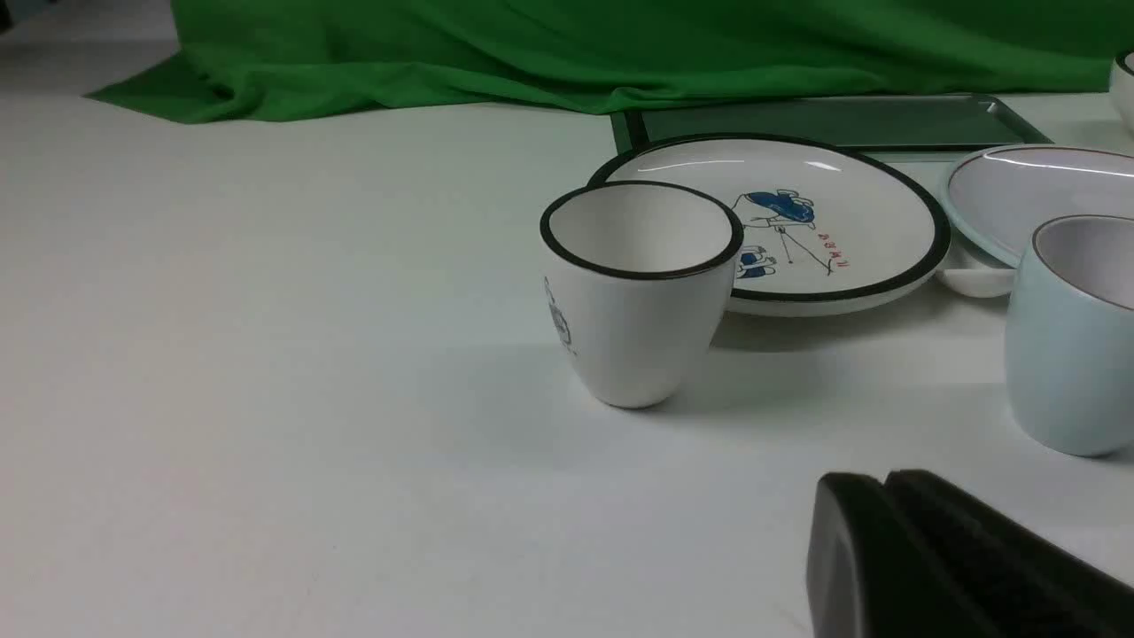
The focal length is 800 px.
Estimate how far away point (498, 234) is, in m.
0.447
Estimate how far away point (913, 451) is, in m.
0.312
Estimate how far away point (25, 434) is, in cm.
32.1
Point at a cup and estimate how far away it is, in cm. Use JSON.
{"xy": [1072, 332], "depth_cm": 27.9}
